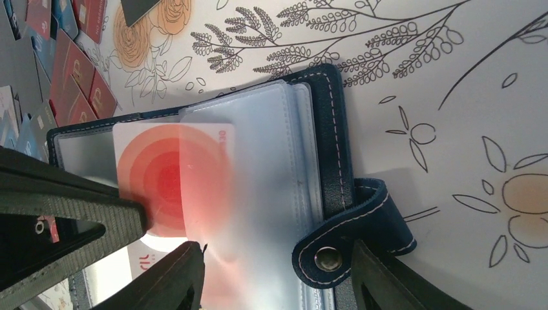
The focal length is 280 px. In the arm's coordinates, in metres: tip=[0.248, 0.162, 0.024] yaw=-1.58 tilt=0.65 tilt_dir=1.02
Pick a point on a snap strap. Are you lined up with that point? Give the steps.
Snap strap: pixel (362, 227)
Where the gripper would land if lowered vertically: (291, 248)
Error right in the picture ≈ 0.025 m
Error up in the picture ≈ 0.012 m
Picture right, in the arm's axes = (cos(yaw), sin(yaw)) = (cos(-1.58), sin(-1.58)) = (-0.009, -1.000)
Picture up, in the arm's axes = (-sin(yaw), cos(yaw)) = (1.000, -0.009)
Move = error right × picture right + error up × picture up = 0.025 × (-0.009, -1.000) + 0.012 × (1.000, -0.009) = (0.012, -0.025) m
Target = tip + move = (0.248, 0.162) + (0.012, -0.025) = (0.260, 0.137) m
Distance to move = √(0.012² + (-0.025)²) = 0.028 m
Lined up (within 0.02 m)? 0.028 ≥ 0.02, so no
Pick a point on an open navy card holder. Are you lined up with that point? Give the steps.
Open navy card holder: pixel (331, 129)
Where the gripper would land if lowered vertically: (291, 248)
Error right in the picture ≈ 0.013 m
Error up in the picture ≈ 0.043 m
Picture right, in the arm's axes = (cos(yaw), sin(yaw)) = (cos(-1.58), sin(-1.58)) = (-0.009, -1.000)
Picture up, in the arm's axes = (-sin(yaw), cos(yaw)) = (1.000, -0.009)
Move = error right × picture right + error up × picture up = 0.013 × (-0.009, -1.000) + 0.043 × (1.000, -0.009) = (0.043, -0.013) m
Target = tip + move = (0.248, 0.162) + (0.043, -0.013) = (0.291, 0.149) m
Distance to move = √(0.043² + (-0.013)²) = 0.045 m
Lined up (within 0.02 m)? 0.045 ≥ 0.02, so no
